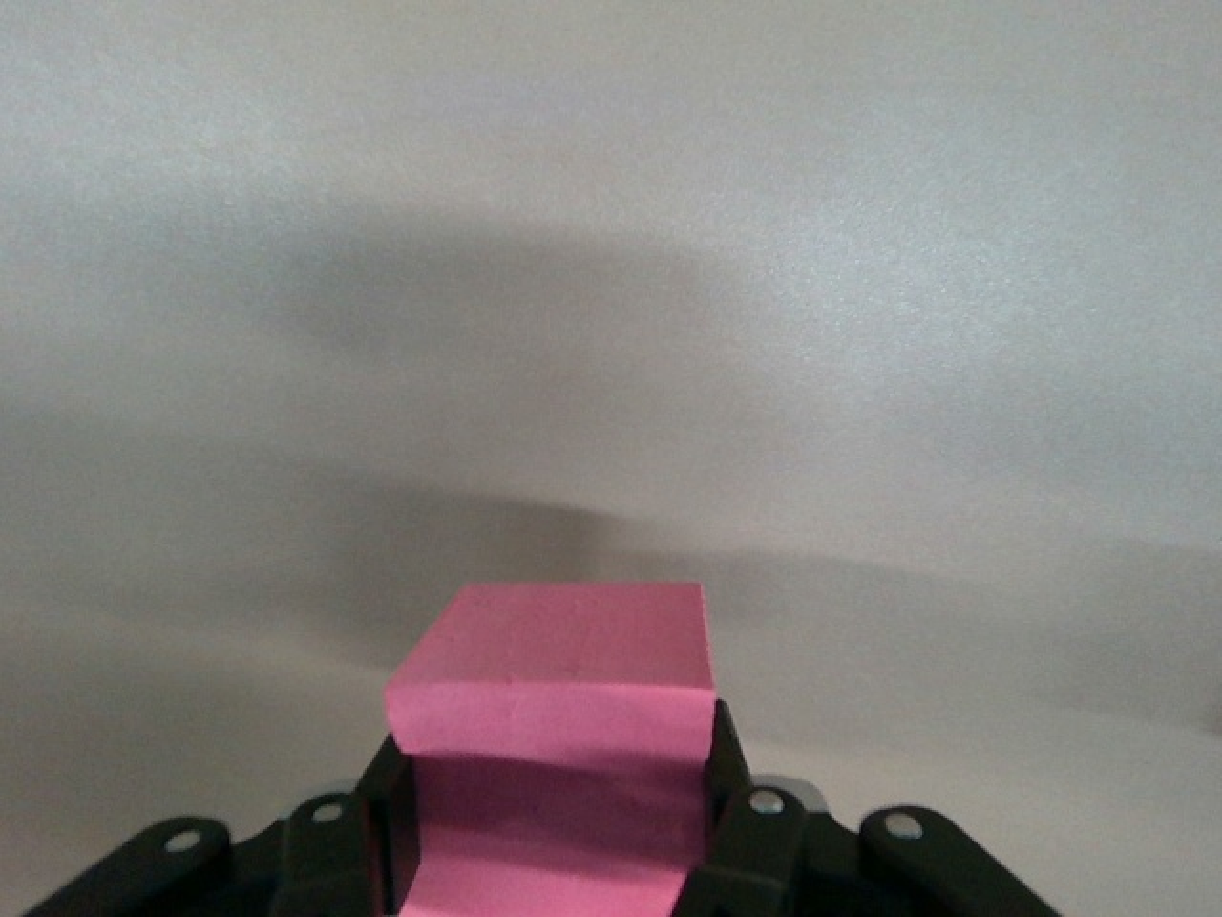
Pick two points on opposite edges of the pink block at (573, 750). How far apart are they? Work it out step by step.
Real size ≈ 5.5 cm
Edges: (401, 750), (707, 750)
Apparent size = 707 − 401 = 306 px
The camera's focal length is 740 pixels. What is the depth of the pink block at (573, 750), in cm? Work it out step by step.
Distance from the camera = focal length × real size ÷ apparent size = 740 × 5.5 ÷ 306 = 13.3 cm
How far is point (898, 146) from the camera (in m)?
0.205
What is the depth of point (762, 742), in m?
0.254
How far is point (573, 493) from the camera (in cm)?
23.7
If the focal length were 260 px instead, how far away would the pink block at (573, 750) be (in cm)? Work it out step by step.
Distance from the camera = focal length × real size ÷ apparent size = 260 × 5.5 ÷ 306 = 4.7 cm
